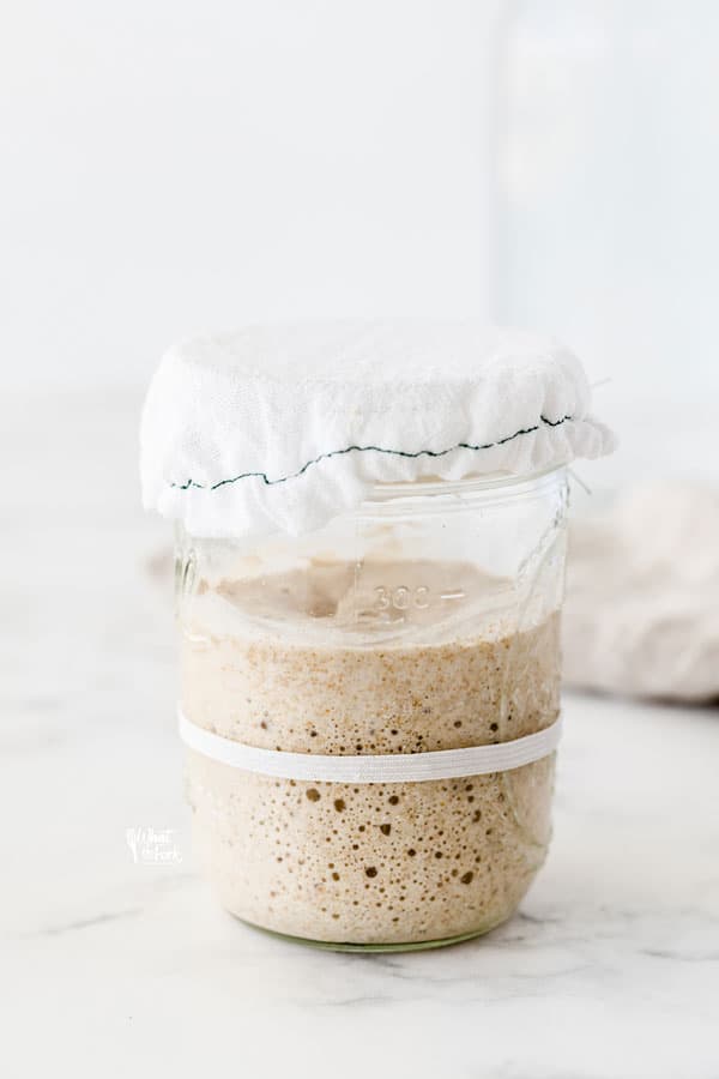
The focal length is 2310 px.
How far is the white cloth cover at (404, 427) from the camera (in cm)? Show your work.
Endpoints: (139, 451), (589, 388)
Physical size ≈ 9.2 cm
Size in the image = √((589 − 139)² + (451 − 388)²) = 454 px
Distance from the camera = focal length × physical size ÷ size in the image = 2310 × 9.2 ÷ 454 = 46.8 cm
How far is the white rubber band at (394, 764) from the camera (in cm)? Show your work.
Endpoints: (186, 747), (556, 750)
Physical size ≈ 7.8 cm
Size in the image = √((556 − 186)² + (750 − 747)²) = 370 px
Distance from the camera = focal length × physical size ÷ size in the image = 2310 × 7.8 ÷ 370 = 48.7 cm
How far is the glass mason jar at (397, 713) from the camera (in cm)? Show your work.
Endpoints: (373, 501), (373, 951)
Physical size ≈ 9.7 cm
Size in the image = 951 − 501 = 450 px
Distance from the camera = focal length × physical size ÷ size in the image = 2310 × 9.7 ÷ 450 = 49.8 cm
